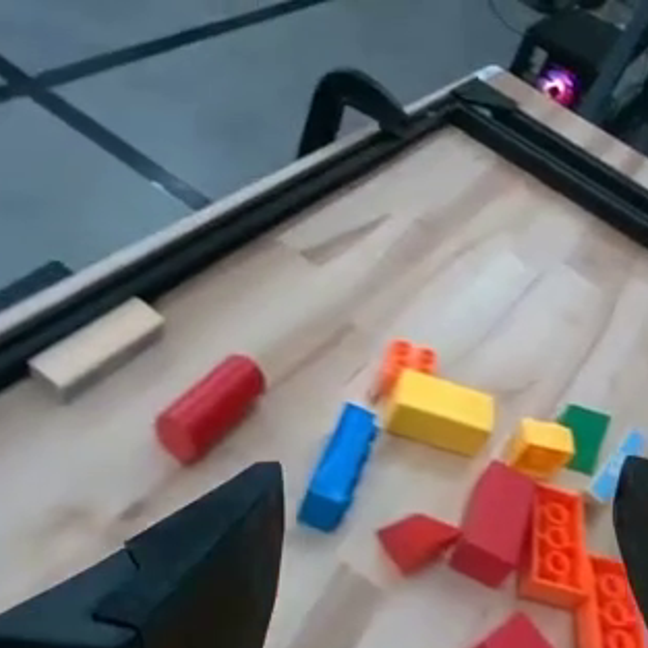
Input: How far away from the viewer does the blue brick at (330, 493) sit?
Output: That's 34.2 cm.
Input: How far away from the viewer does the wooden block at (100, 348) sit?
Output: That's 37.4 cm.
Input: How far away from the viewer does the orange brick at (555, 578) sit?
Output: That's 36.7 cm.
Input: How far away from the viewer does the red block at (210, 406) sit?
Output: That's 35.8 cm.
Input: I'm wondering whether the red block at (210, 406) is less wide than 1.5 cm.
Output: No.
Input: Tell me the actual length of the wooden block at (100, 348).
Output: I'd put the wooden block at (100, 348) at 7.4 cm.
